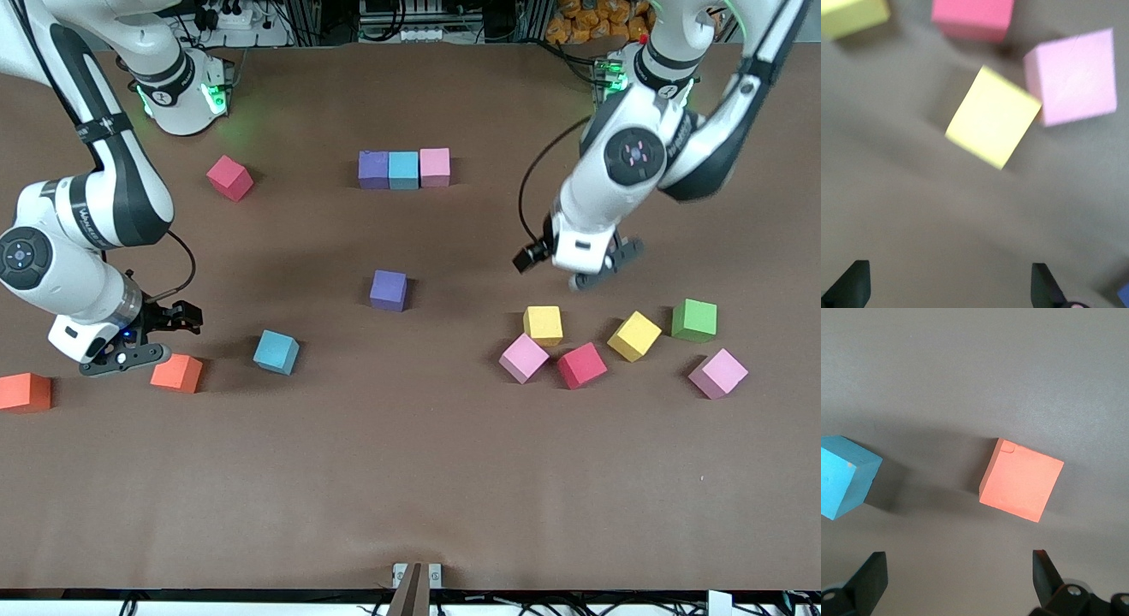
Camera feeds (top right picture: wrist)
Operator: Report the horizontal and vertical correction that brings the gripper in line with the yellow block at (992, 117).
Robot: Right by 3.0cm, up by 10.2cm
Operator: How far forward of the tool tip is the yellow block at (992, 117), along the tool axis?
Robot: About 7.2cm
